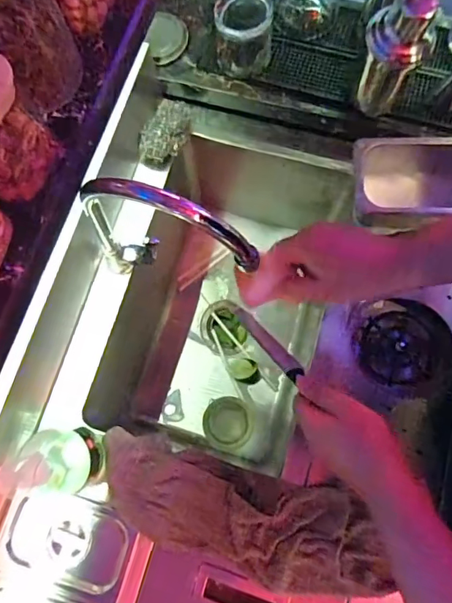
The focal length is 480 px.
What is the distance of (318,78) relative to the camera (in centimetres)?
68.8

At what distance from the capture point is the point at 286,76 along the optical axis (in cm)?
68.9

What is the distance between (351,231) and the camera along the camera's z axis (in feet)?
1.69

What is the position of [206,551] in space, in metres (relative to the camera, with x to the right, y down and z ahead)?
(-0.025, 0.304, 0.609)

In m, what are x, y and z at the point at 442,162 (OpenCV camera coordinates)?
(0.295, -0.192, 0.663)

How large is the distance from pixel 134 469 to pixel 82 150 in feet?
1.30

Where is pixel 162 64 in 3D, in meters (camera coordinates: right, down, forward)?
(-0.096, -0.360, 0.704)

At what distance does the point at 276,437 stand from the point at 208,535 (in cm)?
34.3

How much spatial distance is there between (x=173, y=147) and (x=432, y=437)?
1.743 ft

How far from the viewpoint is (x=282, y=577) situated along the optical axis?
0.60 meters

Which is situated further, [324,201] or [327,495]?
[324,201]

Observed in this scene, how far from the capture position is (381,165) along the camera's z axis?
686mm

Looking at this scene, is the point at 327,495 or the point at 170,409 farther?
the point at 170,409

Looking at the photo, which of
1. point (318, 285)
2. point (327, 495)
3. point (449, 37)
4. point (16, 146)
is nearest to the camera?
point (16, 146)

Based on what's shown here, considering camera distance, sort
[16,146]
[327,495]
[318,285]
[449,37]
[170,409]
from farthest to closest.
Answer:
[170,409] → [449,37] → [327,495] → [318,285] → [16,146]

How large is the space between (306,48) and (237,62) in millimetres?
103

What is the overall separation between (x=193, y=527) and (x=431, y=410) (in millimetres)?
338

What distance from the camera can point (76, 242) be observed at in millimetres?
679

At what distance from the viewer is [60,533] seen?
63.2 centimetres

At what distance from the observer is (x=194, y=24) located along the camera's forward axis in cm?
73.2

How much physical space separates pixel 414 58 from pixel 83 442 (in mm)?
603

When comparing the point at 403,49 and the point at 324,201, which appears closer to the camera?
the point at 403,49

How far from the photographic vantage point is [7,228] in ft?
1.31
